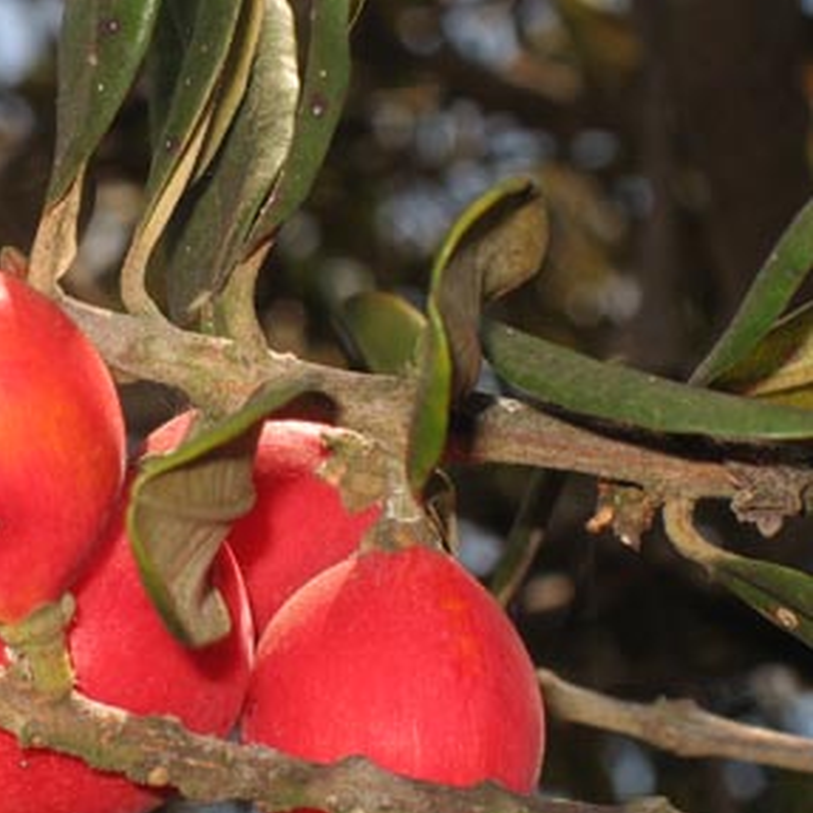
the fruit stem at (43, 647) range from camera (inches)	10.4
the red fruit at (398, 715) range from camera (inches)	10.9
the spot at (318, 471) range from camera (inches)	11.9
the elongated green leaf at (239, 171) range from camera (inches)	12.0
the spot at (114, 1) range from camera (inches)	11.2
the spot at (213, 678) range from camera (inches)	11.2
